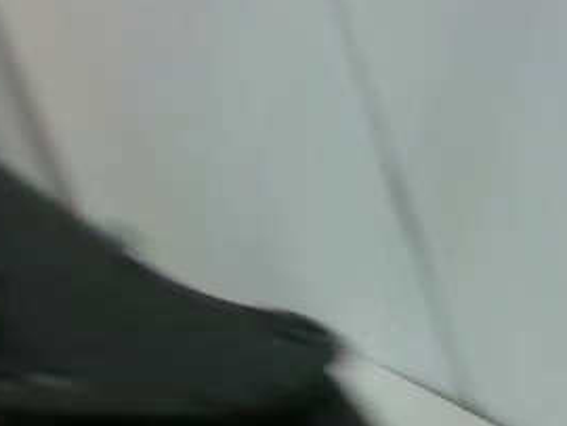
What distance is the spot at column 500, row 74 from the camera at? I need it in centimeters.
It's about 55.4cm away.
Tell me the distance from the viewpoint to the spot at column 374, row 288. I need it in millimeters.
The spot at column 374, row 288 sits about 805mm away.
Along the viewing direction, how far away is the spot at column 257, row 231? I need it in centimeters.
95.0cm from the camera.
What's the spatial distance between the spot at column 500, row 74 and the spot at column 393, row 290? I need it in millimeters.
About 251mm apart.
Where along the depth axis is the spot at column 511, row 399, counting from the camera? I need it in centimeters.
69.7cm, roughly.
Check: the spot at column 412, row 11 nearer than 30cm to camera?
No.
